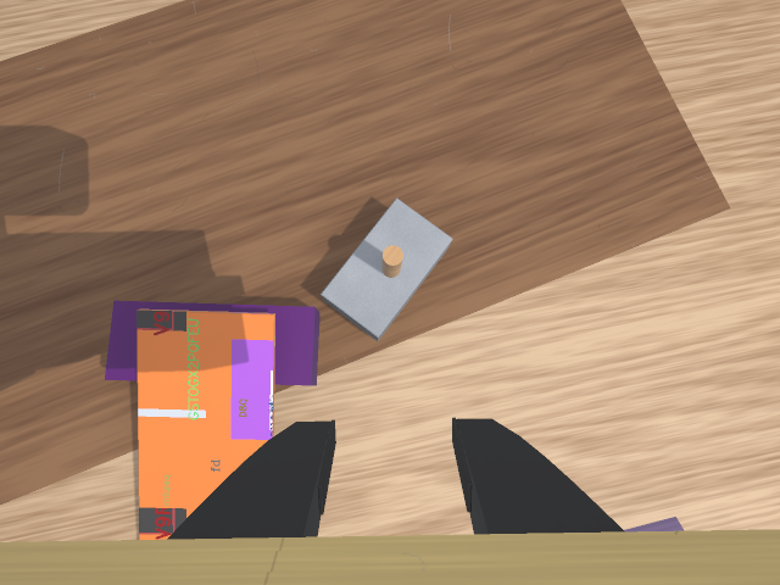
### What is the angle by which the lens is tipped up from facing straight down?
10 degrees

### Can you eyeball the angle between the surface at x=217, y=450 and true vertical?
75 degrees

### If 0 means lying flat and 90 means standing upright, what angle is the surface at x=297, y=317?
0 degrees

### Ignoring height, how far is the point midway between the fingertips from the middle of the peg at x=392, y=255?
2.5 inches

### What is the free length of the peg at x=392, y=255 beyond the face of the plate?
1.1 inches

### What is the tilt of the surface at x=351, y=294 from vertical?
90 degrees

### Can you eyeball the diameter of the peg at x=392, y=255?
0.4 inches

